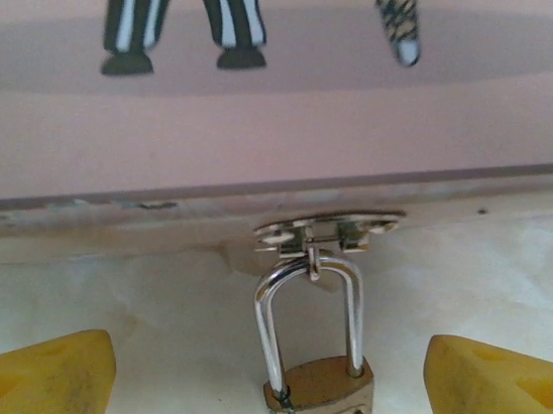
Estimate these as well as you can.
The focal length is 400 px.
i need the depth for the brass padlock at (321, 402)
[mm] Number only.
104
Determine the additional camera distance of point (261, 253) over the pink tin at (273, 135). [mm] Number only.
82
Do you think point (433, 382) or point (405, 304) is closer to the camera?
point (433, 382)
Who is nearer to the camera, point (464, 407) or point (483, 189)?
point (483, 189)
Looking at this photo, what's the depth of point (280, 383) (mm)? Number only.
103
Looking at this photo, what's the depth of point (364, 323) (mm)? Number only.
134
